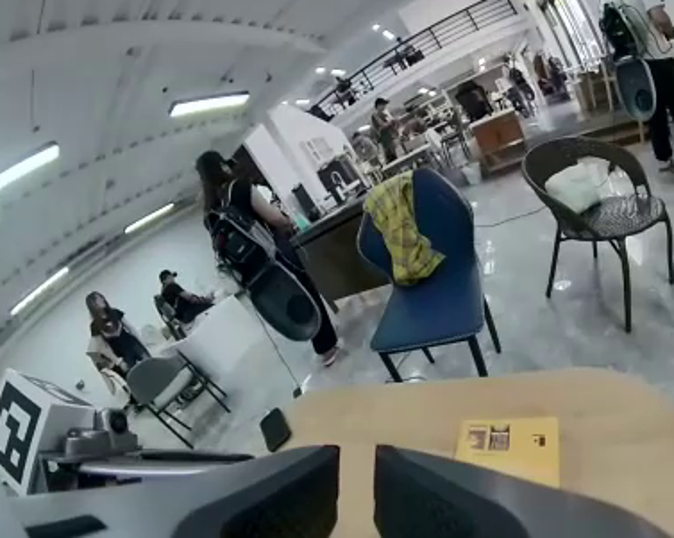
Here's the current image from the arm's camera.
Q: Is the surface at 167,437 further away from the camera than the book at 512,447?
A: yes
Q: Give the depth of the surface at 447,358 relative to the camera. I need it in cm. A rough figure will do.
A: about 114 centimeters
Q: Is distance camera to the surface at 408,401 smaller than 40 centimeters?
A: no
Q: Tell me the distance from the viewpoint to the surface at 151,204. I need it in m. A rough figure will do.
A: about 4.52 meters
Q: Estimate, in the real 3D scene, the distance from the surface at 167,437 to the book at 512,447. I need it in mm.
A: about 3036 millimeters
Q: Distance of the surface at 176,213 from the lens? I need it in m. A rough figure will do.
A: about 5.02 meters
